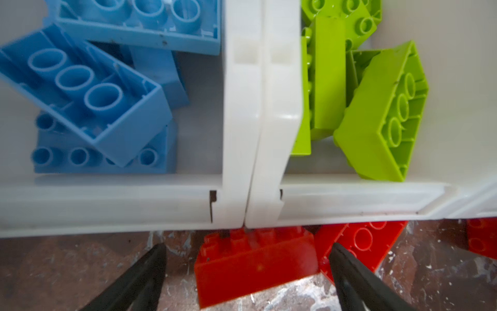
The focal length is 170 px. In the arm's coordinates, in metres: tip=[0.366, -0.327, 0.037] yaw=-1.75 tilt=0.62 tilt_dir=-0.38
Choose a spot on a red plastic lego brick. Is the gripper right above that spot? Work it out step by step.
Red plastic lego brick: at (247, 262)
Spot straight below the gripper: (246, 255)
Offset right in the picture ≈ -0.001 m
Offset up in the picture ≈ -0.001 m
Picture right, in the arm's axes = (cos(yaw), sin(yaw)) = (cos(-1.75), sin(-1.75)) = (-0.178, -0.984)
Picture up, in the arm's axes = (-sin(yaw), cos(yaw)) = (0.984, -0.178)
Move = offset right · picture right + offset up · picture up = -0.001 · (-0.178, -0.984) + (-0.001) · (0.984, -0.178) = (-0.001, 0.001) m
New position = tip + move = (0.366, -0.327) + (-0.001, 0.001) = (0.365, -0.326) m
Distance to move = √((-0.001)² + 0.001²) = 0.001 m
Lined up (within 0.02 m)? 0.001 < 0.02, so yes
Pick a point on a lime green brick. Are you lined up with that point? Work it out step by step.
Lime green brick: at (375, 134)
Spot straight below the gripper: (246, 255)
Offset right in the picture ≈ 0.047 m
Offset up in the picture ≈ 0.054 m
Picture right, in the arm's axes = (cos(yaw), sin(yaw)) = (cos(-1.75), sin(-1.75)) = (-0.178, -0.984)
Picture up, in the arm's axes = (-sin(yaw), cos(yaw)) = (0.984, -0.178)
Move = offset right · picture right + offset up · picture up = 0.047 · (-0.178, -0.984) + 0.054 · (0.984, -0.178) = (0.045, -0.056) m
New position = tip + move = (0.366, -0.327) + (0.045, -0.056) = (0.411, -0.383) m
Distance to move = √(0.045² + (-0.056)²) = 0.072 m
Lined up (within 0.02 m)? 0.072 ≥ 0.02, so no
